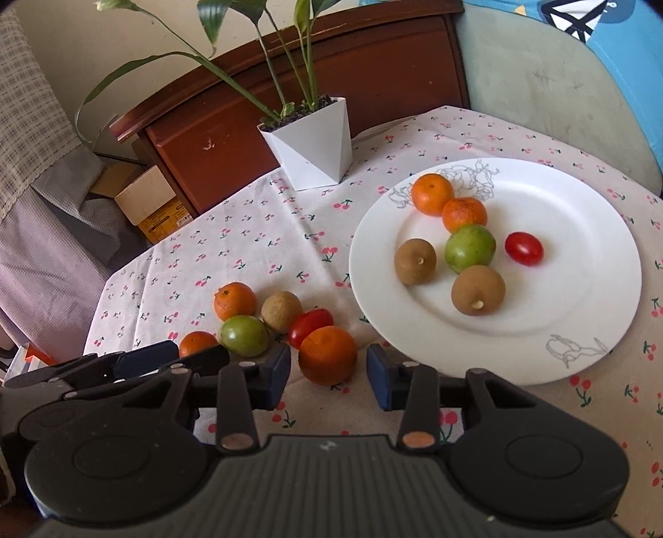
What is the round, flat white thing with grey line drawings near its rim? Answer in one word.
Plate
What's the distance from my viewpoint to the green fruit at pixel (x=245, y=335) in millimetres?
185 millimeters
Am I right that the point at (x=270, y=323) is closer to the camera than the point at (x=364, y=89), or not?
yep
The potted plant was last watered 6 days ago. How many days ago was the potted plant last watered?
It was last watered 6 days ago.
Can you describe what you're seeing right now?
I see my black gripper in front of a table with a cherry-patterned cloth, where small orange, green, brown and red fruits lie both on a white plate and beside it, with a potted plant behind them.
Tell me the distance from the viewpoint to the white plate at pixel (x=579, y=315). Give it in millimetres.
125 millimeters
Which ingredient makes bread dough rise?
Usually yeast
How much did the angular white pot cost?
I can't tell what the pot cost just by looking at it.
